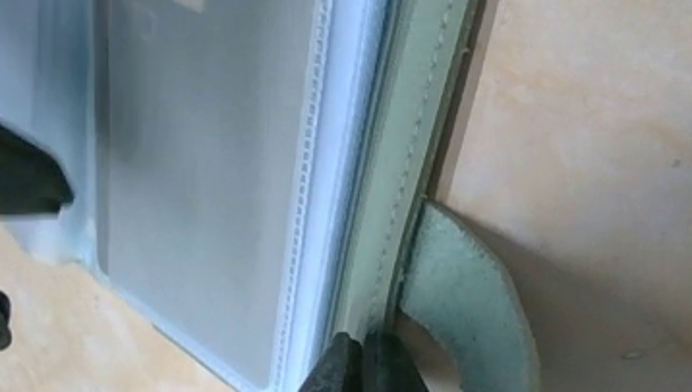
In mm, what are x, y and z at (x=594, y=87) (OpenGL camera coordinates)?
(33, 14, -111)

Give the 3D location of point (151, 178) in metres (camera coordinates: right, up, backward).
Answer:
(-0.039, 0.003, -0.171)

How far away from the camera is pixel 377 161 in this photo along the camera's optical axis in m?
0.14

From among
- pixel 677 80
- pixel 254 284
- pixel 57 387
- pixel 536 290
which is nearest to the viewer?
pixel 677 80

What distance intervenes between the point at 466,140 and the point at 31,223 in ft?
0.41

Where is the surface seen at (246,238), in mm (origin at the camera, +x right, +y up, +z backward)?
(-18, -8, -157)

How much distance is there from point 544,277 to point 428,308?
2.3 centimetres

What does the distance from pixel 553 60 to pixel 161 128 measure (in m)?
0.08

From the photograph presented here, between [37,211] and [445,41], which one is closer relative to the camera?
[445,41]

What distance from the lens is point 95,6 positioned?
16.9cm

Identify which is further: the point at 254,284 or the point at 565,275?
the point at 254,284

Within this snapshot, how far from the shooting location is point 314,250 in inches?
5.75

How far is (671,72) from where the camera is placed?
0.340 feet

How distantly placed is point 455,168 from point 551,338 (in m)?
0.03

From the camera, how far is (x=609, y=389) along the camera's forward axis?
4.82 inches

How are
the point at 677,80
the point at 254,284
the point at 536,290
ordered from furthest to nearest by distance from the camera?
the point at 254,284 → the point at 536,290 → the point at 677,80

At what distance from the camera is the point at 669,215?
109mm

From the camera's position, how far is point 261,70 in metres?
0.14

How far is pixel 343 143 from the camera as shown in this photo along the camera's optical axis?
0.14 metres

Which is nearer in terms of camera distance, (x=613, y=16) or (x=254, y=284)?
(x=613, y=16)

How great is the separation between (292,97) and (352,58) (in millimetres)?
16

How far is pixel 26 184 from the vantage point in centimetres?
16.3

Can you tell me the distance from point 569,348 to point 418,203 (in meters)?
0.03
